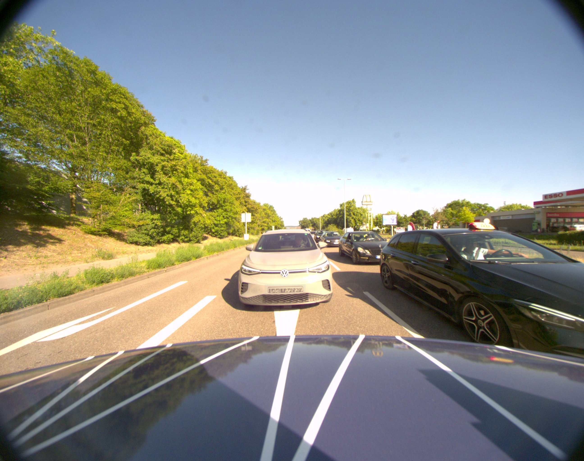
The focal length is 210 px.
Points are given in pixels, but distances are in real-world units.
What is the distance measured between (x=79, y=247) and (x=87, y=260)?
1928mm

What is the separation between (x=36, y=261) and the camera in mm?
8536

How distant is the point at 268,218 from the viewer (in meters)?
74.1

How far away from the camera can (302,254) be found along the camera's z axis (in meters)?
4.73

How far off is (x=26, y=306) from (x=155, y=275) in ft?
12.5

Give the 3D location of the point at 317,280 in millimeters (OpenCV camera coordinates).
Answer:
(446, 882, 3783)

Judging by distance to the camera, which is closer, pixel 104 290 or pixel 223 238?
pixel 104 290

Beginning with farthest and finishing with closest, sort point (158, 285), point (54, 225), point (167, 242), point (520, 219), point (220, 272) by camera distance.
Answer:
point (520, 219) → point (167, 242) → point (54, 225) → point (220, 272) → point (158, 285)

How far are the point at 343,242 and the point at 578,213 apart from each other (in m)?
51.2

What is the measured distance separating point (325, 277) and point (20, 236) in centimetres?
1474

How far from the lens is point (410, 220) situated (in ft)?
206

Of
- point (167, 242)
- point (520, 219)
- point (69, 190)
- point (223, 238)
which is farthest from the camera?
point (520, 219)

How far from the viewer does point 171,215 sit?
54.7ft

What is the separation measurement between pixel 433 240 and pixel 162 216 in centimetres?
1715

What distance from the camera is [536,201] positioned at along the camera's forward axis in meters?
35.0

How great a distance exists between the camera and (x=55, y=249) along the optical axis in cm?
999

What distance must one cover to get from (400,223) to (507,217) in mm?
25384

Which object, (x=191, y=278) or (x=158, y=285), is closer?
(x=158, y=285)

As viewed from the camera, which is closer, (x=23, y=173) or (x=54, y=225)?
(x=23, y=173)

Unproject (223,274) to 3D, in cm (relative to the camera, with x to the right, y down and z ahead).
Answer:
(-287, 172, 846)

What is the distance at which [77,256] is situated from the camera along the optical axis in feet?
33.4

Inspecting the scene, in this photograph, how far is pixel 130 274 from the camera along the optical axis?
6.92 m

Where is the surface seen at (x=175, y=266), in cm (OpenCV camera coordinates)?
(-551, 158, 957)
